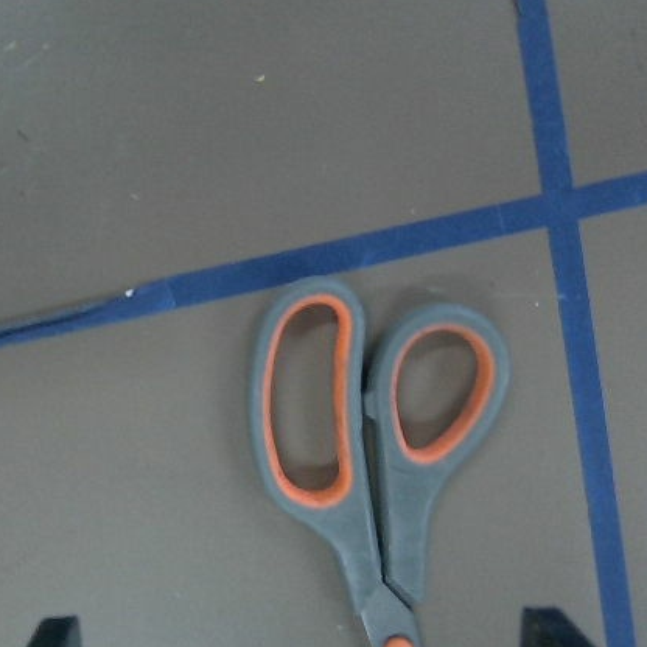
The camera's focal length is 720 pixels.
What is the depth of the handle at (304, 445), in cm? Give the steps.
Real span ≈ 3.2 cm
Opposite edges: (253, 449), (362, 442)
Apparent span = √((362 - 253)² + (449 - 442)²) = 109 px
Depth = focal length · real span / apparent span = 720 · 3.2 / 109 = 21.1 cm
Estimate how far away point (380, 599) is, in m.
0.221
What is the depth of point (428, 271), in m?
0.217
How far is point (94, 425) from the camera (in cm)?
21.6
